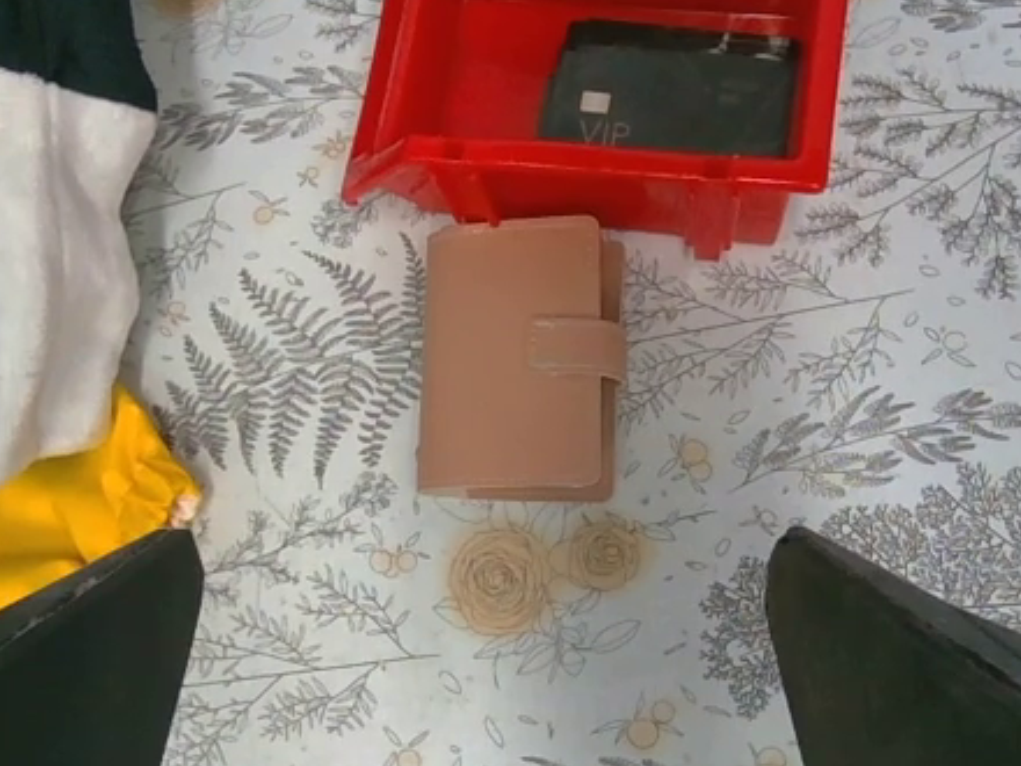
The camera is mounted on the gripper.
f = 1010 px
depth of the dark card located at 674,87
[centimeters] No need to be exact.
39 cm.
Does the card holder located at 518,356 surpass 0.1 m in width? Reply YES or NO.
NO.
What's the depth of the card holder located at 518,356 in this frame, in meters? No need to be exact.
0.38 m.
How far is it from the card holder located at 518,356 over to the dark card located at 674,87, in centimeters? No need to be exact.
12 cm.
